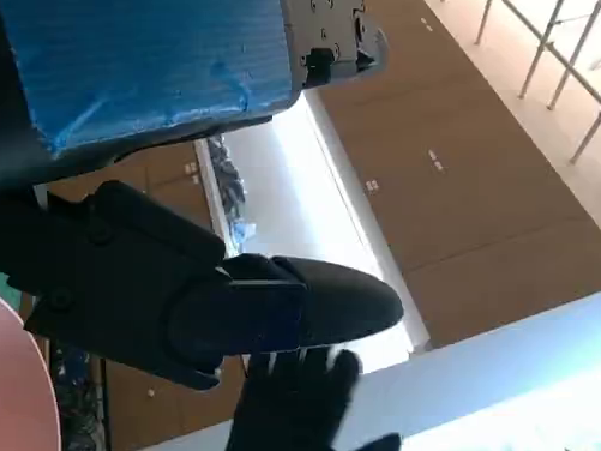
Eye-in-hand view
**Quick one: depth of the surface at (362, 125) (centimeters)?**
215

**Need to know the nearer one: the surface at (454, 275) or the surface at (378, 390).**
surface at (378, 390)

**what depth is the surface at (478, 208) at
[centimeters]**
189

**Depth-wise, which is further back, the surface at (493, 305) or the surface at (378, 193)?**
surface at (378, 193)

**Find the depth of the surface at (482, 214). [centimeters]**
188

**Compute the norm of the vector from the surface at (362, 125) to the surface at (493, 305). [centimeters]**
96

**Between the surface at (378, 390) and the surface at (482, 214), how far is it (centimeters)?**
112

